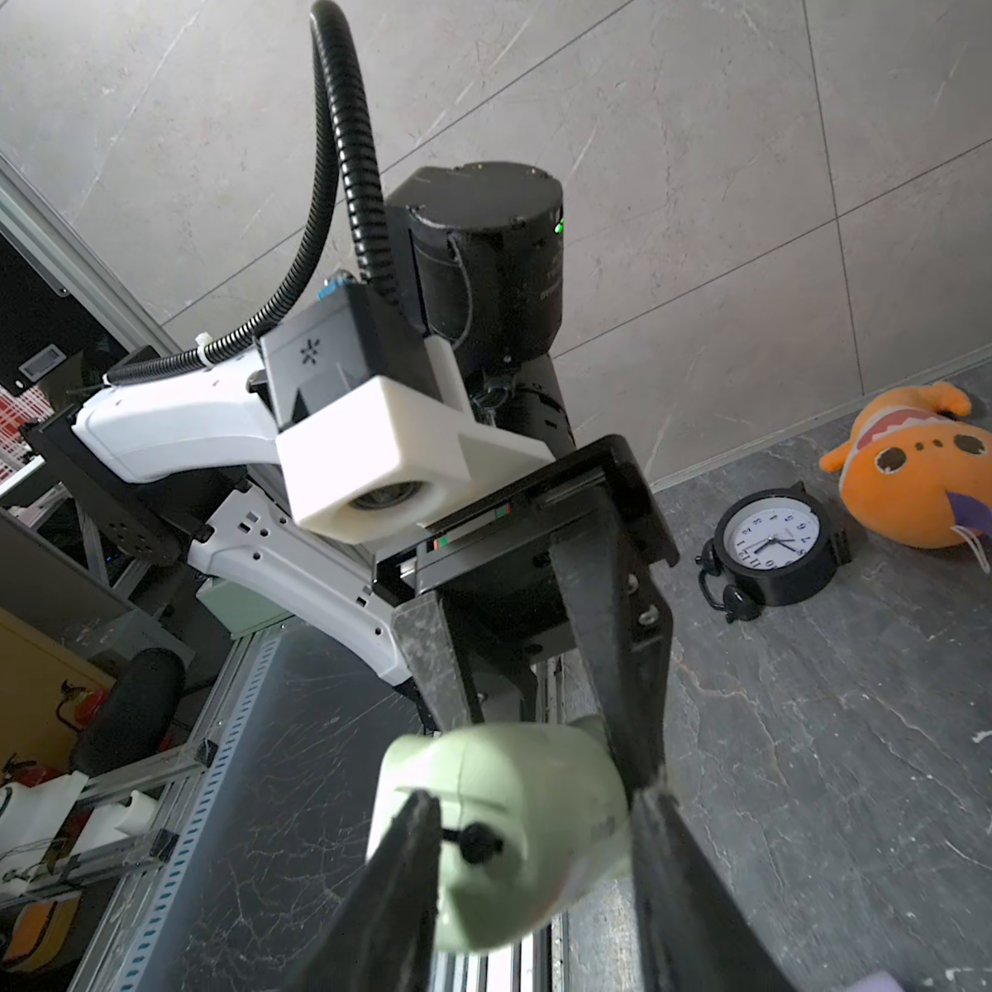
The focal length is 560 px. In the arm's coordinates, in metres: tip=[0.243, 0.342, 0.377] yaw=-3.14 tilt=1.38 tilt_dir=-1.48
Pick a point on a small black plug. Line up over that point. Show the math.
Small black plug: pixel (479, 846)
Spot straight below the gripper: (552, 821)
Offset right in the picture ≈ -0.011 m
Offset up in the picture ≈ -0.004 m
Picture right, in the arm's axes = (cos(yaw), sin(yaw)) = (cos(-3.14), sin(-3.14)) = (-1.000, -0.002)
Picture up, in the arm's axes = (-sin(yaw), cos(yaw)) = (0.002, -1.000)
Move = offset right · picture right + offset up · picture up = -0.011 · (-1.000, -0.002) + (-0.004) · (0.002, -1.000) = (0.011, 0.004) m
Goal = tip + move = (0.243, 0.342) + (0.011, 0.004) = (0.254, 0.346) m
Distance to move = √(0.011² + 0.004²) = 0.012 m
Lined up already (within 0.02 m)? 0.012 < 0.02, so yes
